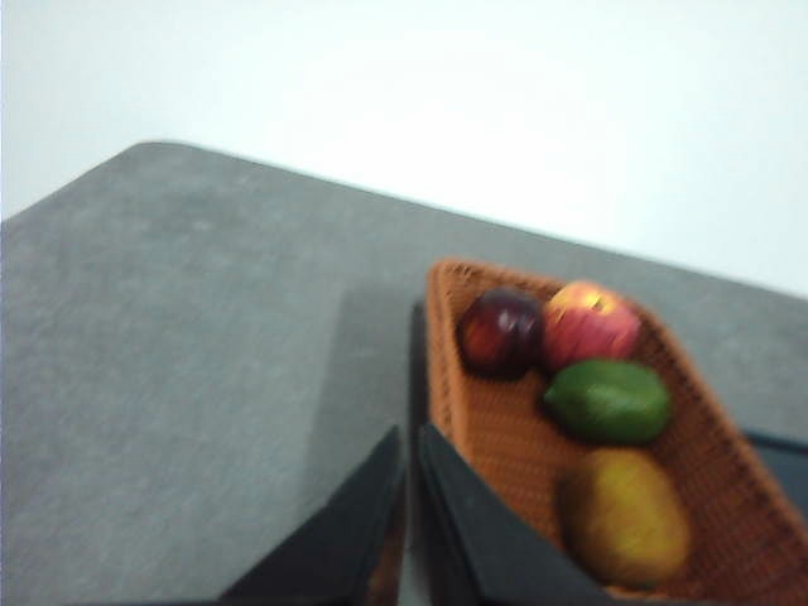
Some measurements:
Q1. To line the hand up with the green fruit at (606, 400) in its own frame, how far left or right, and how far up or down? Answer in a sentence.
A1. The alignment correction needed for the green fruit at (606, 400) in the gripper frame is 0.12m right and 0.11m down.

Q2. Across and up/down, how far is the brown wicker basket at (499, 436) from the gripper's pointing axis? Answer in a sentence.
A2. In the gripper's own frame, pointing the fingers straight at the brown wicker basket at (499, 436) calls for a shift of 0.05m right and 0.14m down.

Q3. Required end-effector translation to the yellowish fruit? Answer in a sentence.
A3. The hand-frame displacement from the fingertips to the yellowish fruit is 0.10m right, 0.12m down and 0.12m forward.

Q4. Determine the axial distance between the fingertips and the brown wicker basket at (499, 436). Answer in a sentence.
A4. The along-axis distance from the fingertips to the brown wicker basket works out to 0.21m.

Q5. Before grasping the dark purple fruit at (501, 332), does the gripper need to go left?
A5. No

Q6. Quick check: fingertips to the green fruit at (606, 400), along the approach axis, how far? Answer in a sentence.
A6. Only counting the approach direction, the green fruit at (606, 400) is forward of the fingertip plane by 0.21m.

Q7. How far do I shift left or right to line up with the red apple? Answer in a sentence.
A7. The sideways correction needed to align the end effector with the red apple is 0.12m right.

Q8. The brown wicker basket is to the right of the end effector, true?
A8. Yes

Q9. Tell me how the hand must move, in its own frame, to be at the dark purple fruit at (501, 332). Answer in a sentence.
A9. Using the gripper's own axes, the move from the fingertips to the dark purple fruit at (501, 332) is 0.06m right, 0.09m down and 0.26m forward.

